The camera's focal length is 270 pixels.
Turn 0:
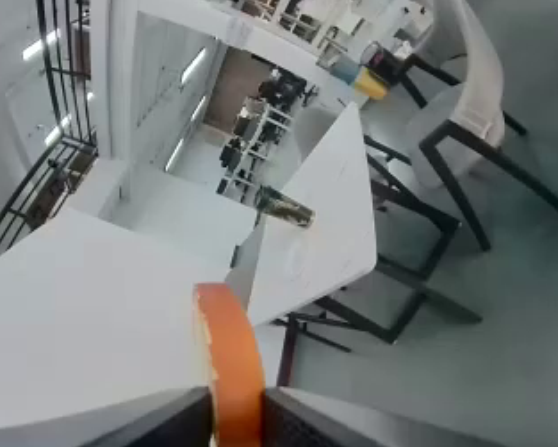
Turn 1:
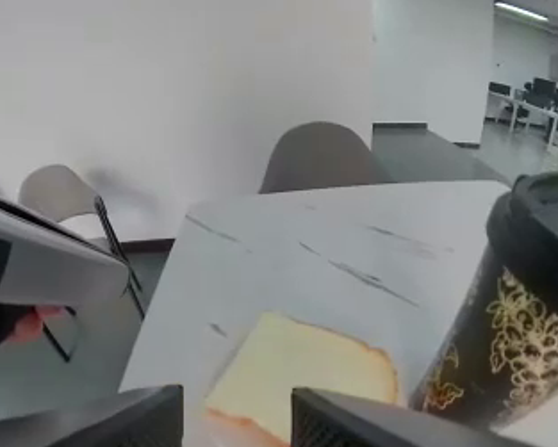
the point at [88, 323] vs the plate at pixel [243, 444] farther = point at [88, 323]
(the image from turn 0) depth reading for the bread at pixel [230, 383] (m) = 0.09
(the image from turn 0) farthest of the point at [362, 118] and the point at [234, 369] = point at [362, 118]
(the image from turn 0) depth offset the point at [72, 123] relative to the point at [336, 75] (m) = 1.26
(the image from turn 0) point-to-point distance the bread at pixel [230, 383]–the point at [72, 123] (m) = 5.06
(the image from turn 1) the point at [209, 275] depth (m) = 0.35
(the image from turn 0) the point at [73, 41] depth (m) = 2.47
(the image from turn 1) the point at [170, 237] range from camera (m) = 1.56
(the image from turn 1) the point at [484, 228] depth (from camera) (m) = 0.41
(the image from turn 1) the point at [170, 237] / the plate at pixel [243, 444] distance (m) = 1.54
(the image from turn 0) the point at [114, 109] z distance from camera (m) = 3.02
